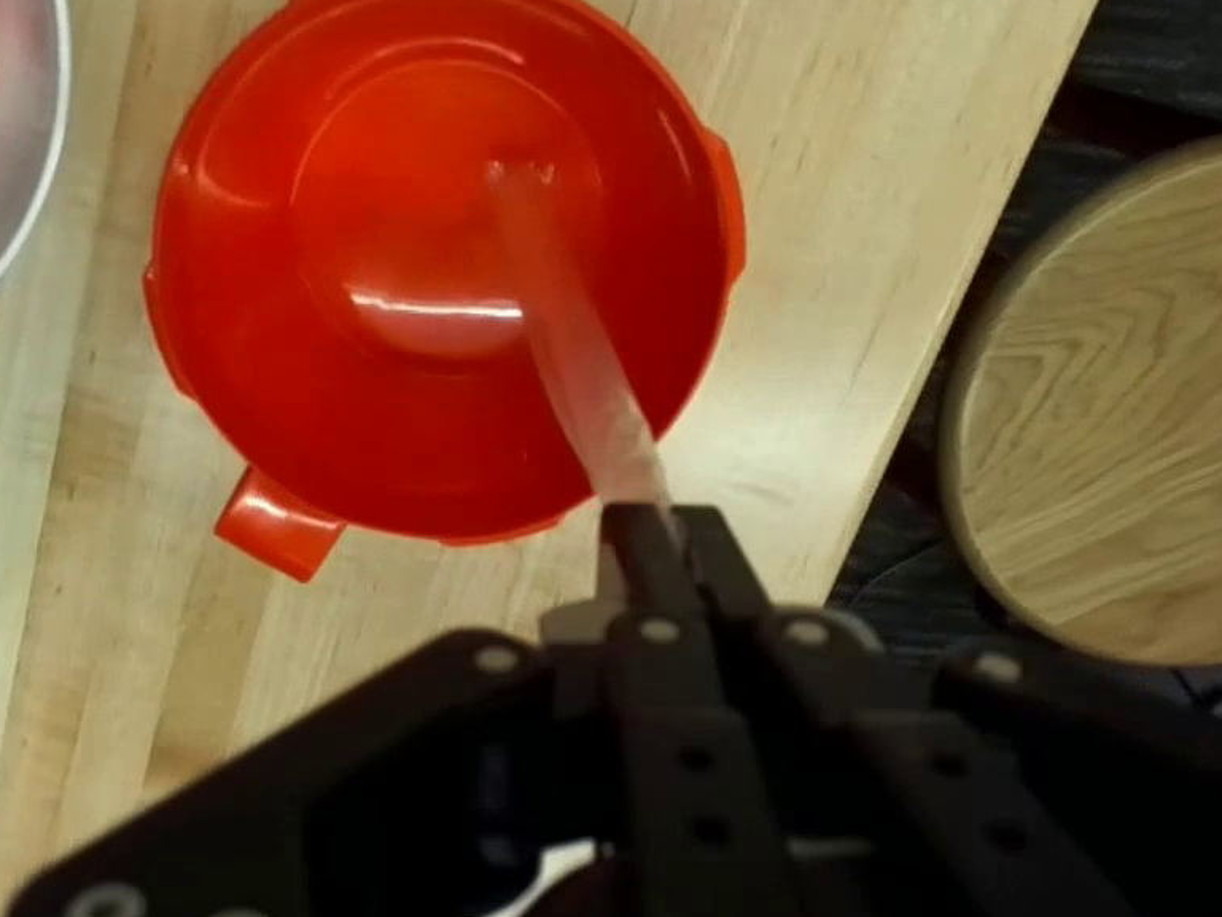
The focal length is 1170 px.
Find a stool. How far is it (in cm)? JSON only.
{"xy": [1208, 476], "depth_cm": 70.2}
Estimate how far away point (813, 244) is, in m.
0.355
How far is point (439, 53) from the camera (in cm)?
31.3
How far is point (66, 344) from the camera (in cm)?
37.1
